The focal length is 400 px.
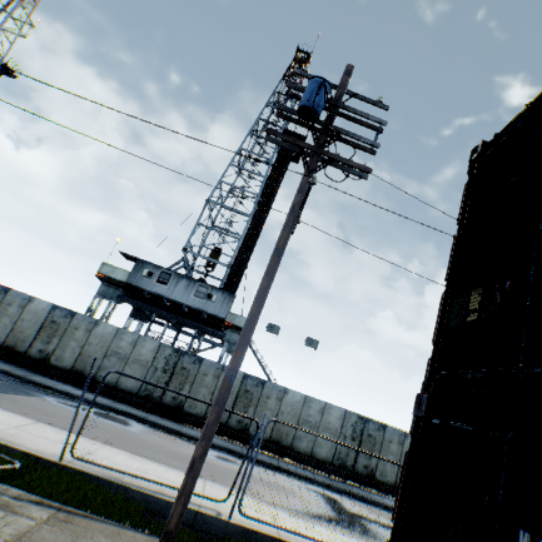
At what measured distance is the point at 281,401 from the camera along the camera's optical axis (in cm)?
2278

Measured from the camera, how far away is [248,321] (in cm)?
709

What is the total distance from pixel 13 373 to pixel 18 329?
4.10 m

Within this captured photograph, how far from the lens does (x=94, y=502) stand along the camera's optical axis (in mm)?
7789

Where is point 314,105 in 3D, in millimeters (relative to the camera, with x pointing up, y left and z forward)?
(3315, -901, 7772)

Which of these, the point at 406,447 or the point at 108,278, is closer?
the point at 406,447

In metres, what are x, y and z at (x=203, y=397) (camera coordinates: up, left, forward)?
(-6.75, 3.50, 22.53)

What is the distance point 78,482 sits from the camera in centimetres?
804

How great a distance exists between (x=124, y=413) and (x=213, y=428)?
1438cm

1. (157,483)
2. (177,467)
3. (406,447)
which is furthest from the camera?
(406,447)

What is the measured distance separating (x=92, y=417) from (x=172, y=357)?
669 cm

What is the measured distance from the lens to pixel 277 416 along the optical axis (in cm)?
2255

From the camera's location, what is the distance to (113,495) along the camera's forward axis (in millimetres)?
8714

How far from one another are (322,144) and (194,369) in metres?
17.5

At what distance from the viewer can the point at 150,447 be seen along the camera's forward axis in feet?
48.3

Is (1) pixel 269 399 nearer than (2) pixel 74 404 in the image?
No

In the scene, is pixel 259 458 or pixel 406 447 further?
pixel 406 447

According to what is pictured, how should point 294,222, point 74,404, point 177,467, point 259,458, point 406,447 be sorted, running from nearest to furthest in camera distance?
point 294,222 → point 177,467 → point 74,404 → point 259,458 → point 406,447

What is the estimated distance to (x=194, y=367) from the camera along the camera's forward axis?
22889mm

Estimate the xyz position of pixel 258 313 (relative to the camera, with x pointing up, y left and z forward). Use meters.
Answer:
(-0.73, 0.18, 7.15)

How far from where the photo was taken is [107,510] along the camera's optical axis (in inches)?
303

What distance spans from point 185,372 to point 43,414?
922 cm

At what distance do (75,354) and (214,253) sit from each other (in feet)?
48.0
